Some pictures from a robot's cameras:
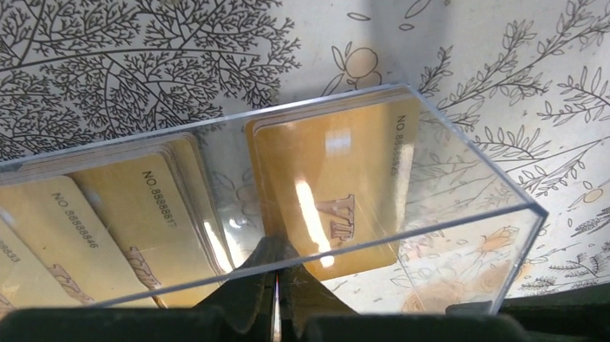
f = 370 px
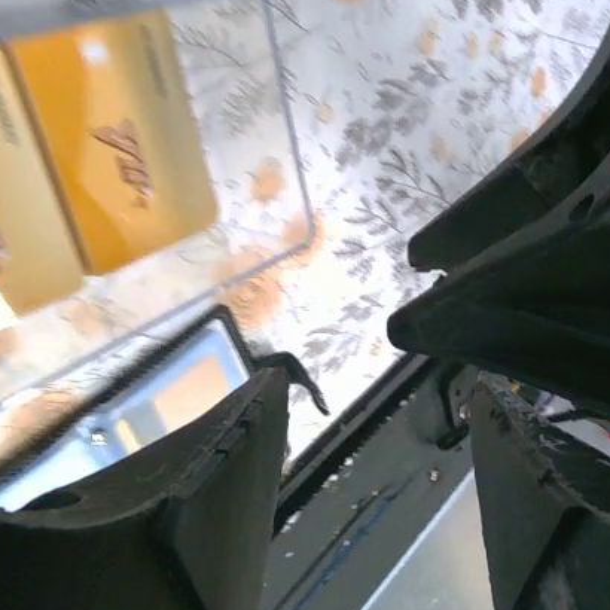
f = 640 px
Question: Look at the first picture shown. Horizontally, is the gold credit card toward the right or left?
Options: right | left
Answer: left

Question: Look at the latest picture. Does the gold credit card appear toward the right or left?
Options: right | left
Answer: left

